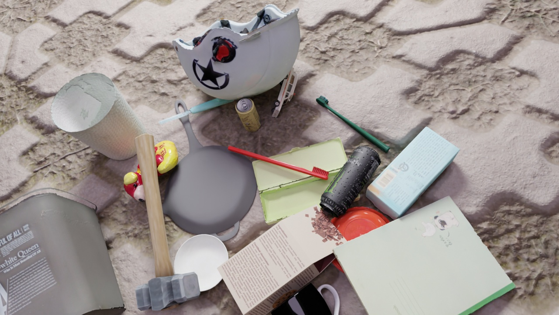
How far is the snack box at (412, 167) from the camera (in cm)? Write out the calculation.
Edge pixels: (445, 138), (378, 209)
Actual size across the line of sight ~ 17.9 cm
Size in the image = sqrt((445 - 378)**2 + (209 - 138)**2) = 98 px
Focal length ~ 400 px
Distance = focal length * actual size / size in the image = 400 * 17.9 / 98 = 73.1 cm
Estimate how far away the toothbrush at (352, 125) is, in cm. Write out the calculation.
Edge pixels: (317, 97), (388, 150)
Actual size across the line of sight ~ 18.2 cm
Size in the image = sqrt((388 - 317)**2 + (150 - 97)**2) = 89 px
Distance = focal length * actual size / size in the image = 400 * 18.2 / 89 = 81.8 cm
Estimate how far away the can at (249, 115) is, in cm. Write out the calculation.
Edge pixels: (240, 99), (256, 130)
Actual size across the line of sight ~ 7.4 cm
Size in the image = sqrt((256 - 240)**2 + (130 - 99)**2) = 35 px
Distance = focal length * actual size / size in the image = 400 * 7.4 / 35 = 84.6 cm
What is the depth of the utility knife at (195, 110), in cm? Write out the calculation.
Edge pixels: (158, 123), (227, 100)
Actual size across the line of sight ~ 16.1 cm
Size in the image = sqrt((227 - 158)**2 + (123 - 100)**2) = 73 px
Distance = focal length * actual size / size in the image = 400 * 16.1 / 73 = 88.2 cm
